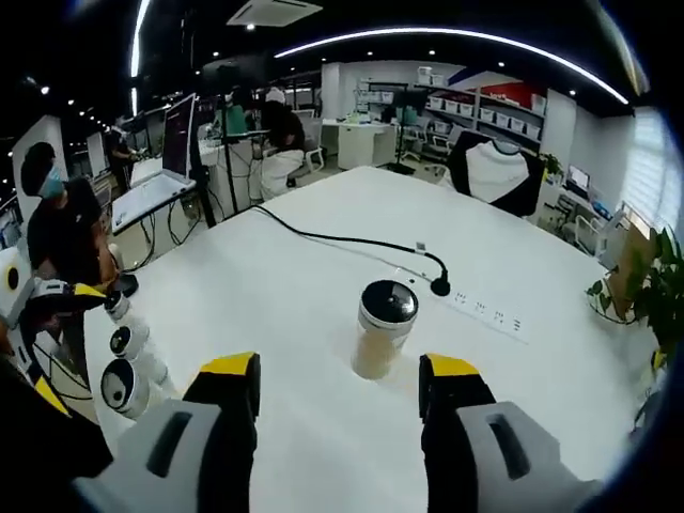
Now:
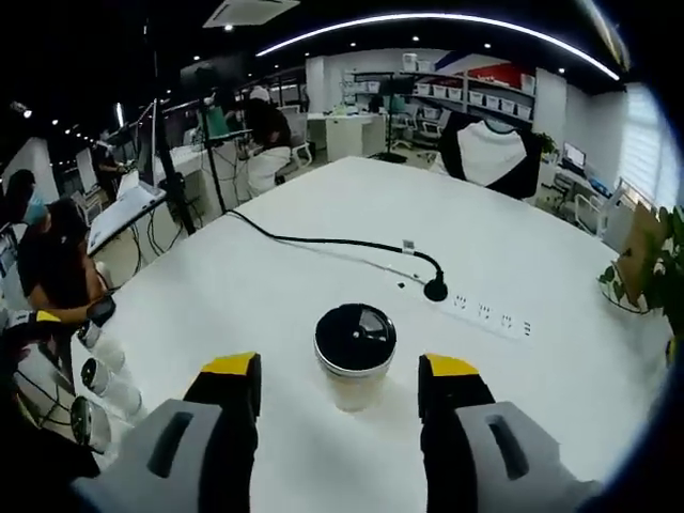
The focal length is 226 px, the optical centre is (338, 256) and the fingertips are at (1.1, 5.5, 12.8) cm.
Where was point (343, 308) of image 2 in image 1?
[375, 283]
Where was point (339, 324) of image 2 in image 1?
[373, 294]
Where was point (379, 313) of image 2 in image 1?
[406, 288]
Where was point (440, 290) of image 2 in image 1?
[444, 287]
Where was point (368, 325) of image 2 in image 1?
[402, 292]
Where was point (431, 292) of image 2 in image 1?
[436, 288]
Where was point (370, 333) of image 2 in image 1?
[404, 298]
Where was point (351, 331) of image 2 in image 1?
[385, 298]
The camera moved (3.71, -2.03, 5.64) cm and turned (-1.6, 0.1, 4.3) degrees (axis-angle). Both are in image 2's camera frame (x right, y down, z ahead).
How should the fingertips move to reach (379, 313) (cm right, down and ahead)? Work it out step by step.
Same point in image 1: (406, 288)
Lens distortion: small
With the camera's turn undone = (406, 288) rotated by (1.6, -0.1, -4.3) degrees = (407, 276)
Disparity in y = 276 − 313 = -37 px
Pixels from centre = 276 − 256 = 20 px
Depth = (focal length × move down − pixels from centre × move ahead) / disparity = (226 × (-2.03) − 20 × 5.64) / (-37) = (-458.78 − 112.8) / (-37) = -571.58 / (-37) = 15.4 cm
Right of the camera ≈ 2.9 cm
Down from the camera ≈ 4.1 cm
From the fingertips = (right, down, depth) − fingertips = (2.9, 4.1, 15.4) − (1.1, 5.5, 12.8) = (1.8, -1.4, 2.6) cm
Between the fingers? no
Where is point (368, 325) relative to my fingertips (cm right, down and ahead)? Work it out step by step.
Same point in image 1: (402, 292)
Lens distortion: small
With the camera's turn undone = (402, 292) rotated by (1.6, -0.1, -4.3) degrees = (404, 281)
Disparity in y = 281 − 325 = -44 px
Pixels from centre = 281 − 256 = 25 px
Depth = (focal length × move down − pixels from centre × move ahead) / disparity = (226 × (-2.03) − 25 × 5.64) / (-44) = (-458.78 − 141) / (-44) = -599.78 / (-44) = 13.6 cm
Right of the camera ≈ 1.8 cm
Down from the camera ≈ 4.4 cm
From the fingertips = (right, down, depth) − fingertips = (1.8, 4.4, 13.6) − (1.1, 5.5, 12.8) = (0.7, -1.1, 0.8) cm
Between the fingers? maybe
